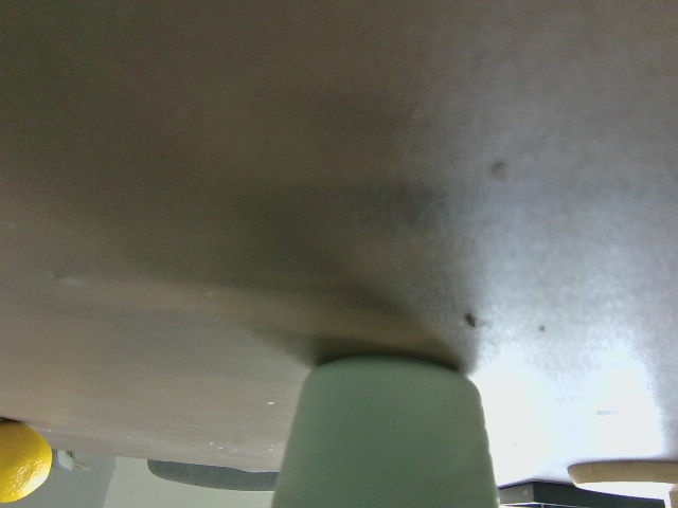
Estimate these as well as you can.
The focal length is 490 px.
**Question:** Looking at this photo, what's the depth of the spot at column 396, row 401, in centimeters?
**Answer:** 13.1cm

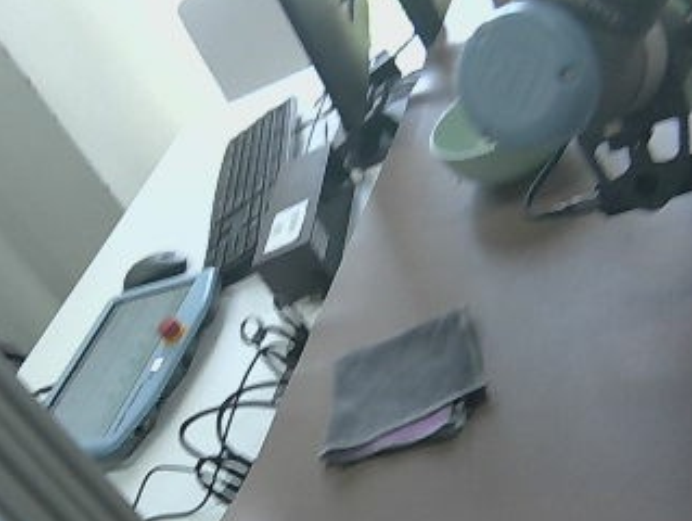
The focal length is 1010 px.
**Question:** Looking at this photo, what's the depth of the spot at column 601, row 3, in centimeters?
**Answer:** 57.0cm

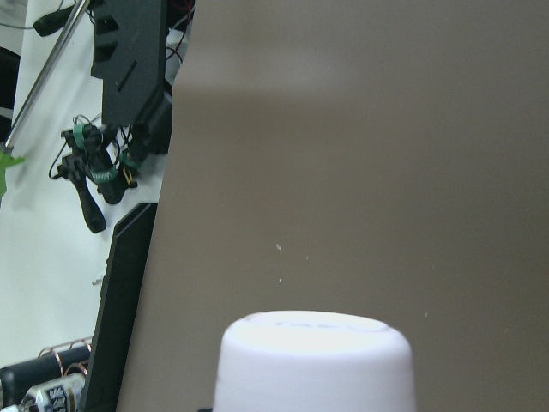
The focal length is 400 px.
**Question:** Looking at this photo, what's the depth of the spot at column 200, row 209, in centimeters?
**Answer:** 50.5cm

